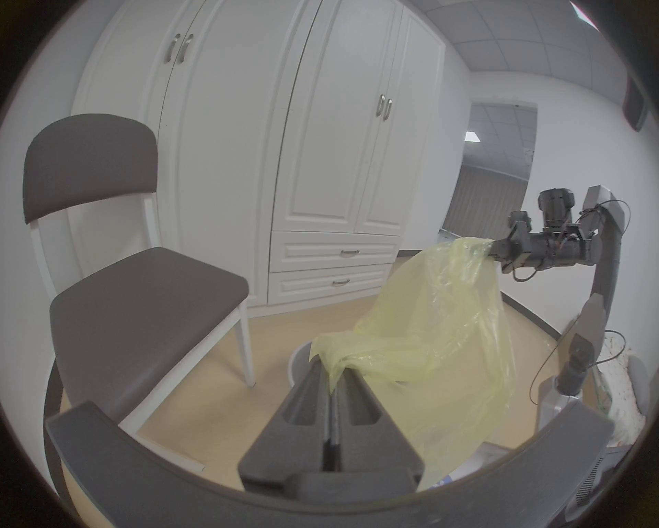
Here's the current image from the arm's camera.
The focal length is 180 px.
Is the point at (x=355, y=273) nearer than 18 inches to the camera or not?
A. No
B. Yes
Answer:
A.
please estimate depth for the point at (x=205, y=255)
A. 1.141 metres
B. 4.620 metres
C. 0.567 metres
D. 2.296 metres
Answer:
C.
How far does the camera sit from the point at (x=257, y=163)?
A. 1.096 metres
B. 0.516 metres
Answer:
B.
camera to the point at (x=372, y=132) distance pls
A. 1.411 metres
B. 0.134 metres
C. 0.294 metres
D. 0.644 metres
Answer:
D.
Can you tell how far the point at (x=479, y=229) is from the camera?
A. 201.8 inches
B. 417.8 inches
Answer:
A.
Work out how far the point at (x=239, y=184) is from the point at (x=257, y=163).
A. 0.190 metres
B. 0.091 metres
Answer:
B.
